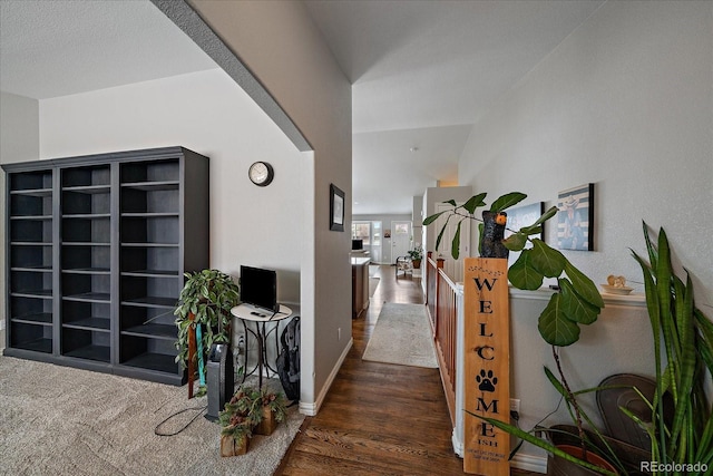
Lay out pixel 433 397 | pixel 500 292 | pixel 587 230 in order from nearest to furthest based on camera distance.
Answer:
pixel 500 292 < pixel 587 230 < pixel 433 397

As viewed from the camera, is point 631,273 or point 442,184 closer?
point 631,273

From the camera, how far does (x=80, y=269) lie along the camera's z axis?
251 centimetres

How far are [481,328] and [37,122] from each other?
201 inches

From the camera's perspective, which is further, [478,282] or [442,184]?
[442,184]

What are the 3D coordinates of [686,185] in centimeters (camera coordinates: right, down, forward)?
(159, -25, 114)

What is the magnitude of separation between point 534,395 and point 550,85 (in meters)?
2.49

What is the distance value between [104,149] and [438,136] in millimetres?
4831

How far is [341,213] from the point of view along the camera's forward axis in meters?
2.41

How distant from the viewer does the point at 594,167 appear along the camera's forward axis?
167cm

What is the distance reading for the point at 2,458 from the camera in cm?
143

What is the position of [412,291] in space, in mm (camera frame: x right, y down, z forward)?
(1395, 1326, 5910)

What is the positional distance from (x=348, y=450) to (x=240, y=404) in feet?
2.51

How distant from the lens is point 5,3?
1632mm

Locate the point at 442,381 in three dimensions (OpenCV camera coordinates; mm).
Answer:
(792, 1318, 2186)

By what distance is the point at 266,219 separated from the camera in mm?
2318

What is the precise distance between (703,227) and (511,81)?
2.31 metres

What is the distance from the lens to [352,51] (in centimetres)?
208

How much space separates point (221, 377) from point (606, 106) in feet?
10.7

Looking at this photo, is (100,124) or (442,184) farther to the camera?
(442,184)

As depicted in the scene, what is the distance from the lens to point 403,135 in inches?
175

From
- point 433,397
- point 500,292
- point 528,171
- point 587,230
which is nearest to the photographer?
point 500,292

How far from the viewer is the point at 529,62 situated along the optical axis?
7.50 ft
